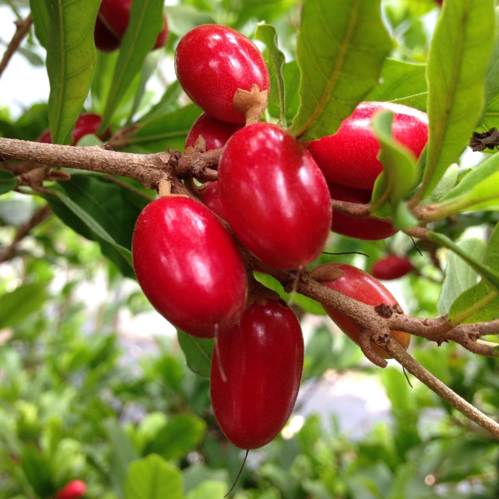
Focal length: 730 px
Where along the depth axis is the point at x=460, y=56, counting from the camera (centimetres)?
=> The distance between the lens and the point at x=460, y=56 is 10.1 centimetres.
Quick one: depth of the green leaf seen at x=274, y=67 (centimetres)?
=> From where the picture was taken, the green leaf seen at x=274, y=67 is about 12.1 centimetres away.
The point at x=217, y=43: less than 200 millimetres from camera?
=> Yes.
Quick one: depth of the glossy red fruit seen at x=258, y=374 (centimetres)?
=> The glossy red fruit seen at x=258, y=374 appears at a camera distance of 11.8 centimetres.
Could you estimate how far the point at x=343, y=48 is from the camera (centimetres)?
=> The point at x=343, y=48 has a depth from the camera of 10.1 centimetres.
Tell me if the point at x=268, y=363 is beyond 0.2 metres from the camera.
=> No.
